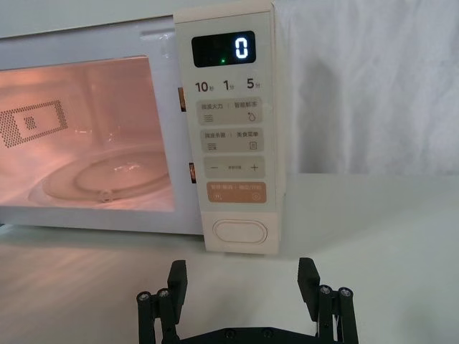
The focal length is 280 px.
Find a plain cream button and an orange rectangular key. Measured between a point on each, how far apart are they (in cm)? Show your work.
Plain cream button: pixel (242, 232), depth ≈ 29.5 cm
Orange rectangular key: pixel (237, 192), depth ≈ 27.8 cm
Difference in the image plane ≈ 4.3 cm
Depth difference = 29.5 - 27.8 = 1.7 cm
Distance = √(difference in the image plane² + depth difference²) = √(4.3² + 1.7²) = 4.6 cm
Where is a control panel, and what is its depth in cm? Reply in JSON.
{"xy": [229, 137], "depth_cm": 25.6}
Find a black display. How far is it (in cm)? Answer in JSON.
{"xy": [223, 49], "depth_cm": 22.8}
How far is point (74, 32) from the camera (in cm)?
24.8
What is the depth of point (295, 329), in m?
0.234
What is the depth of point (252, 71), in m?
0.231
